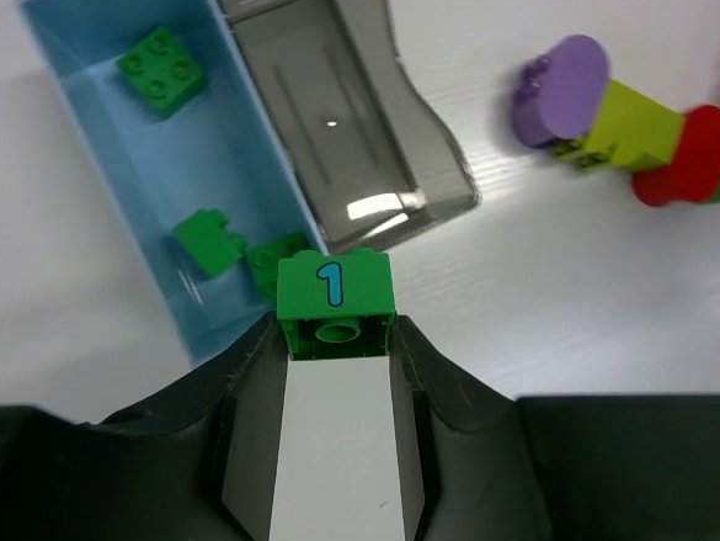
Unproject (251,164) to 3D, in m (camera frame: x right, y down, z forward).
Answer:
(-0.061, -0.060, 0.273)

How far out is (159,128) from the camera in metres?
0.263

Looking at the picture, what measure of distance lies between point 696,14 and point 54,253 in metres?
0.437

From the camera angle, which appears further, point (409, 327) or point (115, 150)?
point (115, 150)

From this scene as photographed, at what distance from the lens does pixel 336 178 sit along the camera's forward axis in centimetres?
28.5

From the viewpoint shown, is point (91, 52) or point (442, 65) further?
point (442, 65)

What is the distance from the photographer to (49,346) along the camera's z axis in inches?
10.20

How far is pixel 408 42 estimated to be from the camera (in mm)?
291

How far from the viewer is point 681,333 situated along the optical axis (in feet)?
1.087

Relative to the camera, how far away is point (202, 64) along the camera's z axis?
26.4 cm

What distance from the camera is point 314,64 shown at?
0.920 feet

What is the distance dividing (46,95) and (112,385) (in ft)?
0.527

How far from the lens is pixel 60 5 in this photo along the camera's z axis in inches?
7.82

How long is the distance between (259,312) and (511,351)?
0.160m

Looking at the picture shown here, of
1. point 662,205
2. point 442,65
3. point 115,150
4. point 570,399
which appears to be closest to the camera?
point 570,399

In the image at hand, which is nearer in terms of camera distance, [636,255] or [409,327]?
[409,327]

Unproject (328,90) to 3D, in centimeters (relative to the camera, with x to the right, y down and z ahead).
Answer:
(-1.9, -10.6, 28.2)

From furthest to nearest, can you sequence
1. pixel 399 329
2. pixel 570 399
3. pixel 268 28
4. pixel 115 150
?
pixel 268 28
pixel 115 150
pixel 399 329
pixel 570 399

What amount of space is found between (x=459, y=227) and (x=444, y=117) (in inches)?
2.69

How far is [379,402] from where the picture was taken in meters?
0.293

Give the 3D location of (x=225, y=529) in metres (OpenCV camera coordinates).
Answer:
(-0.021, 0.041, 0.076)

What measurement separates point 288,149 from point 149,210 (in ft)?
0.273

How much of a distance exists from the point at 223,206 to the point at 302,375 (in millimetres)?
107
